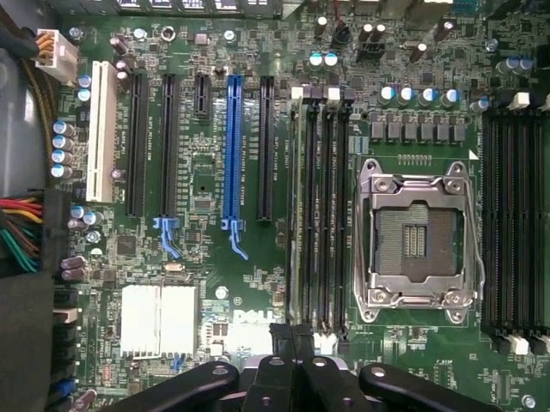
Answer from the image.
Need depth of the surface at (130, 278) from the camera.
214 mm
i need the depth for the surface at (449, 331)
213 mm
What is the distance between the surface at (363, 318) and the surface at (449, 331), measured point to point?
56 mm
